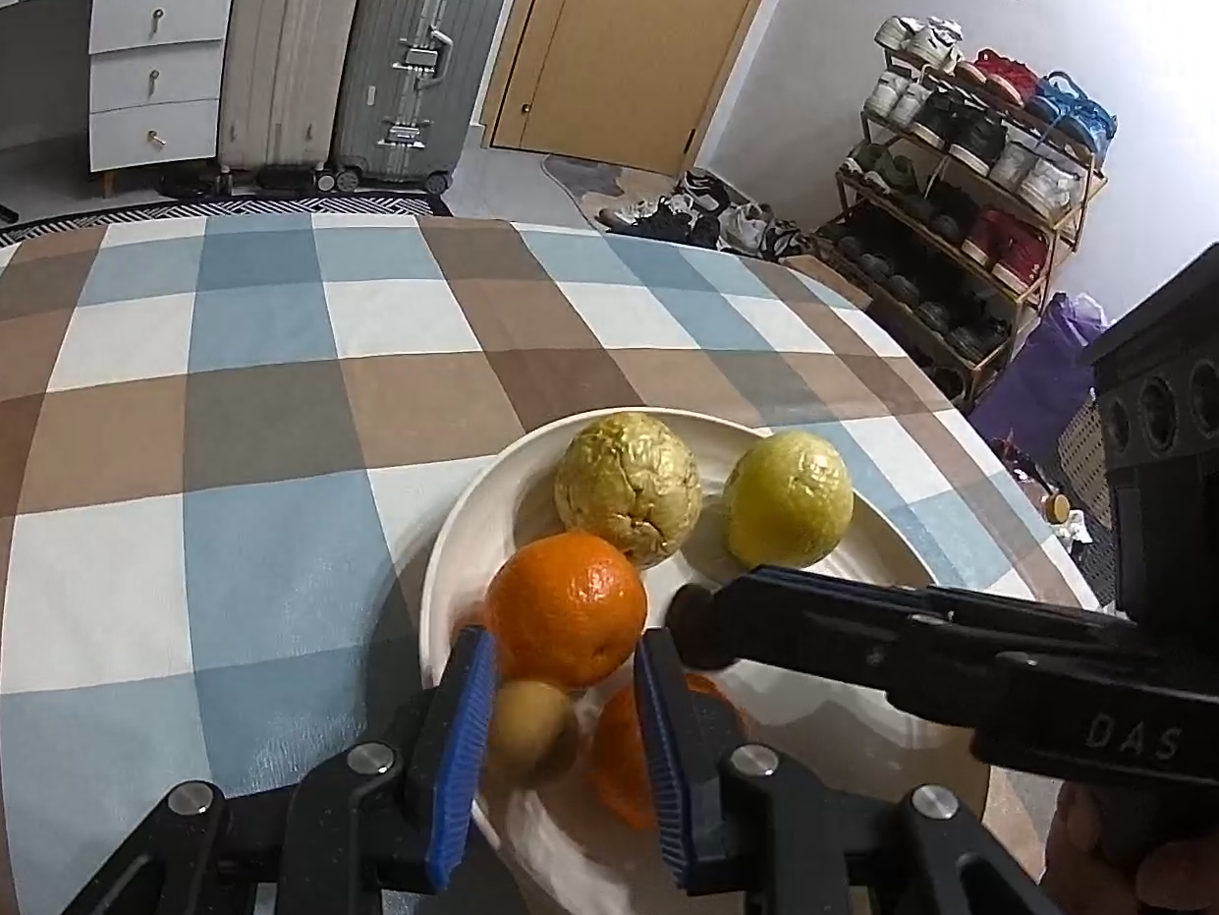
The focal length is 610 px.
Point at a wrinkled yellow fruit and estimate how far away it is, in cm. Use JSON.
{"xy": [628, 485], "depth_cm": 16.9}
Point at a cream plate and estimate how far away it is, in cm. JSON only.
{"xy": [465, 541], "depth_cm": 16.6}
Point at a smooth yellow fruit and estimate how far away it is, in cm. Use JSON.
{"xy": [790, 500], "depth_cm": 18.9}
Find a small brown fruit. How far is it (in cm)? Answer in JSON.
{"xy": [528, 726], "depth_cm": 13.1}
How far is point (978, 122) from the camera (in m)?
1.011
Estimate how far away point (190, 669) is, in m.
0.134
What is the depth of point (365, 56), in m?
1.110
